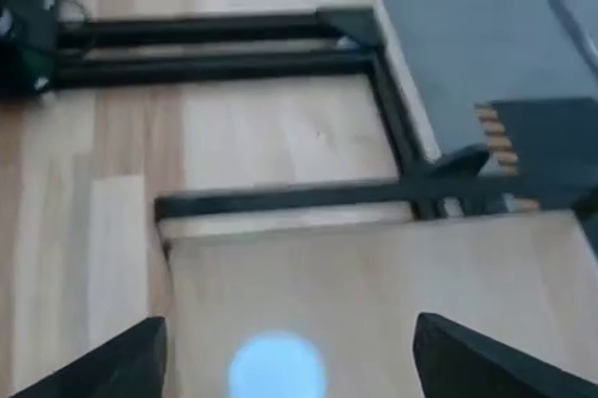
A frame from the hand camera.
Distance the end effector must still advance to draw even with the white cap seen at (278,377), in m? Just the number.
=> 0.008
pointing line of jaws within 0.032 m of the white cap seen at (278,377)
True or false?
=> True.
